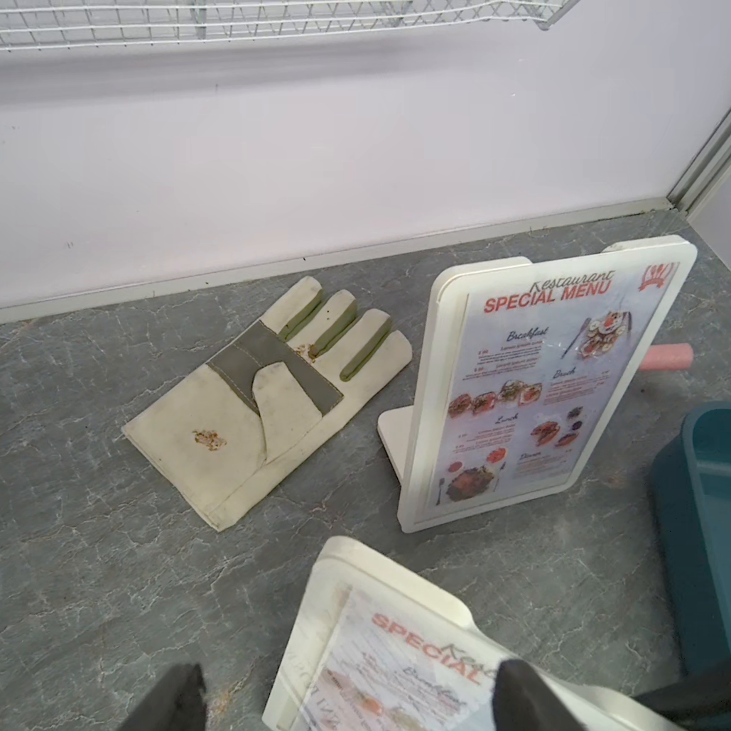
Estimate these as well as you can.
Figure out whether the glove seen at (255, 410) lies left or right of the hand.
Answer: Left
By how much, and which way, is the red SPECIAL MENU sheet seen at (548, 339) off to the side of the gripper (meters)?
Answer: 0.130 meters right
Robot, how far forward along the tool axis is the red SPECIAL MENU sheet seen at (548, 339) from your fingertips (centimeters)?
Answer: 22.4 centimeters
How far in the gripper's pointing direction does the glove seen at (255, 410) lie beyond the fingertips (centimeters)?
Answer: 33.4 centimeters
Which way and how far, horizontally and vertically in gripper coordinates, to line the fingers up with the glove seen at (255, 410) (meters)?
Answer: 0.076 meters left / 0.103 meters down
